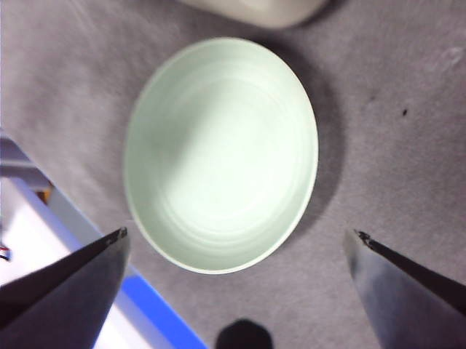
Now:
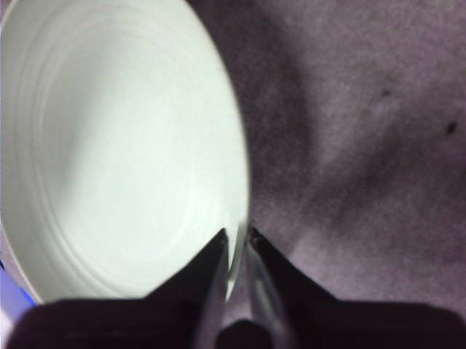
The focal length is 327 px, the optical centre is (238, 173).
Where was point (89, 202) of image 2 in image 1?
[189, 178]
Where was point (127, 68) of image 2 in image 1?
[228, 93]
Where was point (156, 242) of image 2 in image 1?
[237, 197]
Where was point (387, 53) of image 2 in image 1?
[372, 79]
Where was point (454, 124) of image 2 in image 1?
[406, 110]
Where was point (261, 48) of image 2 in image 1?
[307, 80]
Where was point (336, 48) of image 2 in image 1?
[347, 78]
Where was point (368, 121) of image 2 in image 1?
[365, 112]
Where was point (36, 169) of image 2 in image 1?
[153, 160]
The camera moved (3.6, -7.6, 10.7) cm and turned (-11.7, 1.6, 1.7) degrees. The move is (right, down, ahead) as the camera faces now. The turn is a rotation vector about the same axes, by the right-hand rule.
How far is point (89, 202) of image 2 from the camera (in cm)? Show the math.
Match in image 1: (189, 178)
Lens distortion: small
With the camera's turn undone = (189, 178) rotated by (11.7, -1.6, -1.7) degrees = (178, 112)
Disparity in y = 112 − 202 = -90 px
Pixels from centre = 112 − 173 = -61 px
Depth = (focal length × move down − pixels from centre × move ahead) ÷ disparity = (327 × (-7.6) − (-61) × 10.7) ÷ (-90) = (-2485.2 − (-652.7)) ÷ (-90) = -1832.5 ÷ (-90) = 20.4 cm
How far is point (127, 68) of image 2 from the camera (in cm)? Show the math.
Match in image 1: (228, 93)
Lens distortion: small
With the camera's turn undone = (228, 93) rotated by (11.7, -1.6, -1.7) degrees = (214, 18)
Disparity in x = 214 − 127 = 87 px
Pixels from centre = 214 − 238 = -24 px
Depth = (focal length × move right − pixels from centre × move ahead) ÷ disparity = (327 × 3.6 − (-24) × 10.7) ÷ 87 = (1177.2 − (-256.8)) ÷ 87 = 1434 ÷ 87 = 16.5 cm
